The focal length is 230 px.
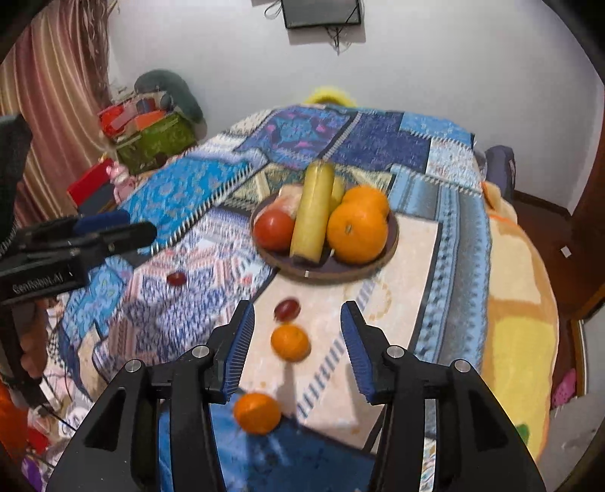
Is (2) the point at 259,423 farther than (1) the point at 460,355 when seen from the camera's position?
No

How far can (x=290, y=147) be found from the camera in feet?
1.558

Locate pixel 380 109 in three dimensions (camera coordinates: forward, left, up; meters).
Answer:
(1.076, -0.476, 0.792)

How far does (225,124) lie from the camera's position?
4.578 ft

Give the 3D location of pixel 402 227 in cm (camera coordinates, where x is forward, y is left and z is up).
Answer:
(29.3, -14.4, 3.2)

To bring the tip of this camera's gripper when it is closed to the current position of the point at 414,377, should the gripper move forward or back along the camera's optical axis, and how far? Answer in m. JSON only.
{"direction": "back", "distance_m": 0.068}

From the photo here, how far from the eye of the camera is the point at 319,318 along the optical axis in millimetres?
224

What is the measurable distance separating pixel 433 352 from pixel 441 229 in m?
0.173

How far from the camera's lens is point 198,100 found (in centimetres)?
127.8

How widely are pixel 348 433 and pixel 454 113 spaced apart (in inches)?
58.01

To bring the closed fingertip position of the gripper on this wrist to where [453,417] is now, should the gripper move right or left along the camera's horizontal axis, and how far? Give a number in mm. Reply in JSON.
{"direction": "right", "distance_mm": 47}

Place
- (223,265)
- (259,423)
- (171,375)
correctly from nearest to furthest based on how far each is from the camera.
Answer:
(171,375)
(259,423)
(223,265)

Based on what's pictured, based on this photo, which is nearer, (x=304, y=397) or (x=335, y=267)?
(x=304, y=397)

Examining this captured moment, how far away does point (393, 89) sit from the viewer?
3.153ft

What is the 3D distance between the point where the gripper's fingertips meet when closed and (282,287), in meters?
0.127

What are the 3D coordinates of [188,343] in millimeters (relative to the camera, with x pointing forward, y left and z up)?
(209, 109, -94)

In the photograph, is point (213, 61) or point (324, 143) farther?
point (213, 61)

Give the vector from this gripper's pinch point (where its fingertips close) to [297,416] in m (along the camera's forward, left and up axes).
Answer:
(0.030, 0.000, -0.101)

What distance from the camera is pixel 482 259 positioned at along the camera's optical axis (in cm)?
23.2

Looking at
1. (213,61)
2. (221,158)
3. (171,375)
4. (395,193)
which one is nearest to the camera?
(171,375)

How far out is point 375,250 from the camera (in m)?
0.228

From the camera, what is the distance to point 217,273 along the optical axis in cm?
27.8

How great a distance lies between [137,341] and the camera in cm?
21.1

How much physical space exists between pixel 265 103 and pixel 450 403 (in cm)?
153.5

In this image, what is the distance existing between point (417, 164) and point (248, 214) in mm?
336

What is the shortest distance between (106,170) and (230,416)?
1.084 metres

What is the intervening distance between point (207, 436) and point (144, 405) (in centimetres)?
2.5
